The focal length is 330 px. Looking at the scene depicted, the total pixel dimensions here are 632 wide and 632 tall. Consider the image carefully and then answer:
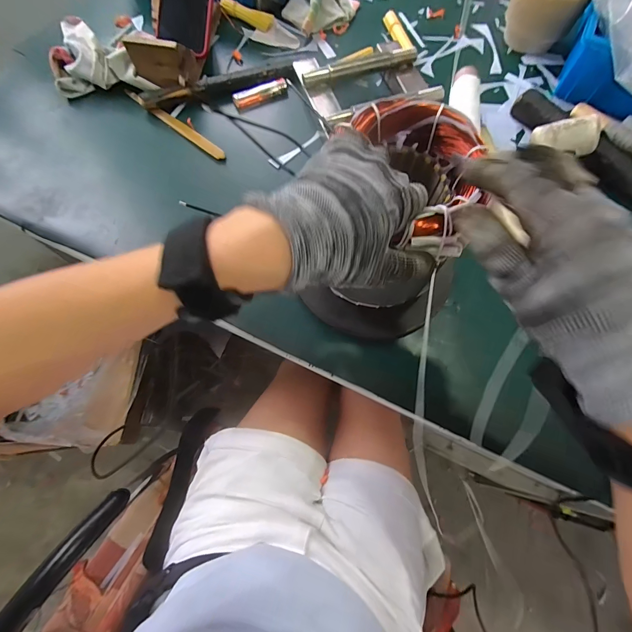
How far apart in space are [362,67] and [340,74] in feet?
0.111

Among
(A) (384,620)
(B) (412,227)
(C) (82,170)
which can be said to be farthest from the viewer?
(C) (82,170)

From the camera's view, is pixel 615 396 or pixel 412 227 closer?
pixel 615 396

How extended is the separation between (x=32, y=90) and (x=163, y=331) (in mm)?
723

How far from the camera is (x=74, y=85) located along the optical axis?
51.1 centimetres

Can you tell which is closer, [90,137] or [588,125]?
[588,125]

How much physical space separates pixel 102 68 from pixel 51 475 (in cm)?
109.6

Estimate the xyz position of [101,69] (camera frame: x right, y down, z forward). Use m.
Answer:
(-0.326, -0.376, 0.502)

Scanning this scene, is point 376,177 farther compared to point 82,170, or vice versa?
point 82,170

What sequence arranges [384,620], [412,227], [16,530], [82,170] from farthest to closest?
[16,530] → [82,170] → [384,620] → [412,227]

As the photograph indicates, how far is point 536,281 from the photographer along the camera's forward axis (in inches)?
7.05

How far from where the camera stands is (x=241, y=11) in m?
0.566

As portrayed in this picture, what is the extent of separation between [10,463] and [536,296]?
1320mm

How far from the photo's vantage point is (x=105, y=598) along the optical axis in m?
0.480

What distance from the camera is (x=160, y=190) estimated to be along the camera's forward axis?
522mm

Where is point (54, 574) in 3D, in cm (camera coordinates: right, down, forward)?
(-30.3, 29.9, 38.2)

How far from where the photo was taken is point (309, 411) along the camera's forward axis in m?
0.572

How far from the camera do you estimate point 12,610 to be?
35.6cm

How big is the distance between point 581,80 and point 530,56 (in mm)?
109

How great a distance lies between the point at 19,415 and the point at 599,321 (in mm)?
1107

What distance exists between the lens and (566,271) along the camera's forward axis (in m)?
0.170

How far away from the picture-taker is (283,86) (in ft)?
1.694

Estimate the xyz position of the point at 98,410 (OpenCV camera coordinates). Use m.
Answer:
(-0.487, 0.211, 0.736)
